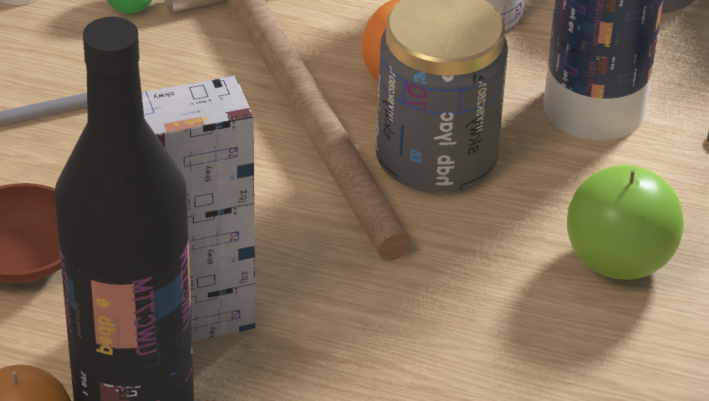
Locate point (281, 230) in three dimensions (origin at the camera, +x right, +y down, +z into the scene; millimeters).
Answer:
(-51, 21, 1491)

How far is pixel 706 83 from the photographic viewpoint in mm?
1621

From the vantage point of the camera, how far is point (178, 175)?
1238 mm

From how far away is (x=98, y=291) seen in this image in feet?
4.09

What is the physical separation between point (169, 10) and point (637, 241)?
449 mm

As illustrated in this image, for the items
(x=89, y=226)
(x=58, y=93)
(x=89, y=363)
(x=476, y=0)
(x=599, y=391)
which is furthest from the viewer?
(x=58, y=93)

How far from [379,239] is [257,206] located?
101 millimetres

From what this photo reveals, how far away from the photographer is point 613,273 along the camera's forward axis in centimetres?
143.6

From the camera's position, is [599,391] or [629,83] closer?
[599,391]

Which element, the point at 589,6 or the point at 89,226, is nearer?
the point at 89,226

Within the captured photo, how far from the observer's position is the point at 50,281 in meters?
1.45

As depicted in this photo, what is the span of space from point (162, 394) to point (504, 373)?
23.0cm

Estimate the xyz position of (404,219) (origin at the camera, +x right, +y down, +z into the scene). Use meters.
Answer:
(0.035, 0.013, 1.502)

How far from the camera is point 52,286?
144.5cm

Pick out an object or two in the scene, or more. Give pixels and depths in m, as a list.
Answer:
- bottle (124, 238): 1.217 m

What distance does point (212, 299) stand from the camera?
1.39 metres

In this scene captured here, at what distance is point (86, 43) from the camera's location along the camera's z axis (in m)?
1.16

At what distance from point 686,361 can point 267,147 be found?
0.35 metres
